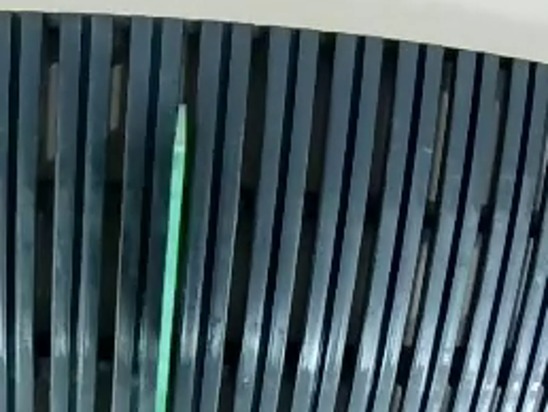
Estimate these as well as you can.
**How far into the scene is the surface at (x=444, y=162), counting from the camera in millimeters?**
189 mm

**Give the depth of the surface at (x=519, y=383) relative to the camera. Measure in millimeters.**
208 mm

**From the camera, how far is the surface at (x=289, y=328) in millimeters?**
194 mm

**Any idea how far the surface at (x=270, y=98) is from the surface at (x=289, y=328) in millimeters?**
59 mm

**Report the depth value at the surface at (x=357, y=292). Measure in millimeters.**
195 mm

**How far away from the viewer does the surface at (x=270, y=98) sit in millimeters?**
176 mm

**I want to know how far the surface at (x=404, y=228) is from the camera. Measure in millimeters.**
191 mm

